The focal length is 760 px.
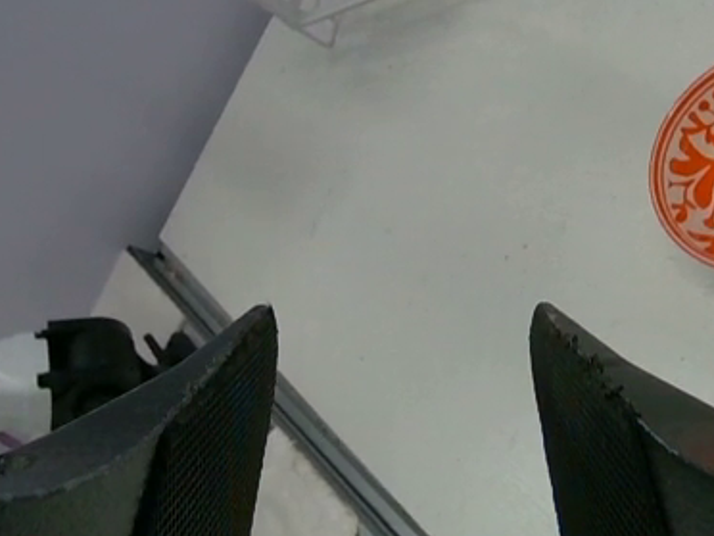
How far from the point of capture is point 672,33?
0.443 m

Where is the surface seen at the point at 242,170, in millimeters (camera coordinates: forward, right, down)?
(785, -117, -102)

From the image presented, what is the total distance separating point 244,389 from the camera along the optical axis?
11.7cm

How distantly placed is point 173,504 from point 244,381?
0.112 feet

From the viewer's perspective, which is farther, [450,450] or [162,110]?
[162,110]

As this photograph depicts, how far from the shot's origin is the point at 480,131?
1.784 feet

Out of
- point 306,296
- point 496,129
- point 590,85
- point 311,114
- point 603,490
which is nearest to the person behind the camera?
point 603,490

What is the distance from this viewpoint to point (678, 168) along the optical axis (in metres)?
0.365

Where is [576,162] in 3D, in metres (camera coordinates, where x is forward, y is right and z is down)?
(0.471, 0.141, -0.067)

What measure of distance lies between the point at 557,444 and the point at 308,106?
2.104ft

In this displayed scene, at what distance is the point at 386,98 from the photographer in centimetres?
63.9

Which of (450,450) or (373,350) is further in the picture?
(373,350)

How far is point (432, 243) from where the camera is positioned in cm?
54.8

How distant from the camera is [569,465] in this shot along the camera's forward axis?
11.1 centimetres

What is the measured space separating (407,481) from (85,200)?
538 mm

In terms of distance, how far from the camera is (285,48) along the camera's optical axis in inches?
31.44

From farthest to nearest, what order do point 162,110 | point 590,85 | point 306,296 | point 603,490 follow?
point 162,110, point 306,296, point 590,85, point 603,490

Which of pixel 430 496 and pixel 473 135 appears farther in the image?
pixel 473 135

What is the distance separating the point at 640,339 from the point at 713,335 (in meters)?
0.041

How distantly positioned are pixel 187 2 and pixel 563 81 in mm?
498

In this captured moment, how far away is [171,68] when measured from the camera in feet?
2.795

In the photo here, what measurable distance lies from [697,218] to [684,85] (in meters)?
0.112

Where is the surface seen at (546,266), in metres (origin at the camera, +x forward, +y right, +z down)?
(0.467, 0.118, -0.001)
